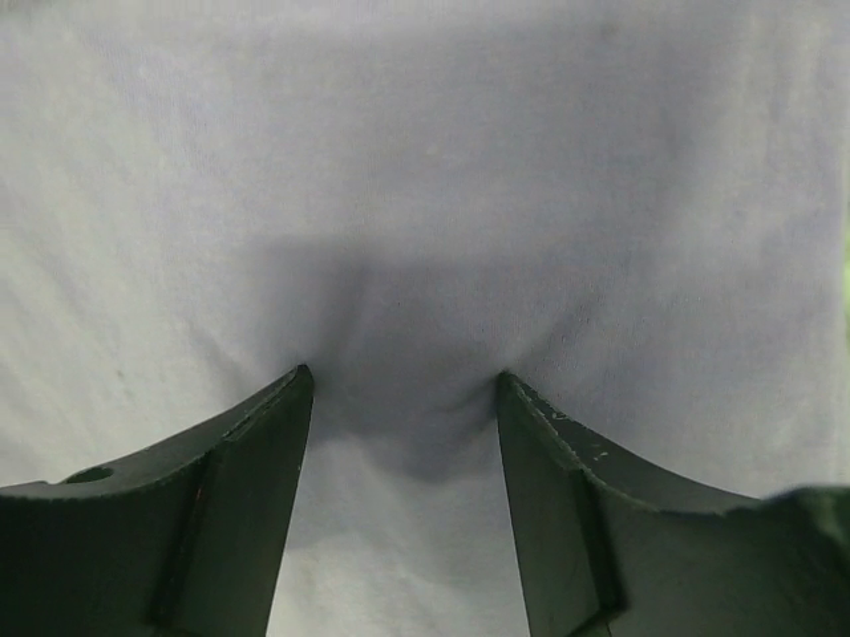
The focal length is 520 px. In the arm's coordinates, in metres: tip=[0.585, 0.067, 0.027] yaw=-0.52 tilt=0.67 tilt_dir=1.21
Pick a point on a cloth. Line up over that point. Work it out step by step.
Cloth: at (415, 199)
Spot straight below the gripper: (407, 374)
Error right in the image ≈ 0.002 m
Error up in the image ≈ 0.051 m
Image right, in the arm's axes = (cos(yaw), sin(yaw)) = (cos(-0.52), sin(-0.52)) = (0.868, -0.497)
Image up, in the arm's axes = (-sin(yaw), cos(yaw)) = (0.497, 0.868)
Move = error right * image right + error up * image up = 0.002 * (0.868, -0.497) + 0.051 * (0.497, 0.868) = (0.027, 0.043) m
Target = tip + move = (0.585, 0.067) + (0.027, 0.043) = (0.612, 0.110) m
Distance to move = sqrt(0.027^2 + 0.043^2) = 0.051 m
Lined up before the move (within 0.02 m)? 0.051 >= 0.02, so no
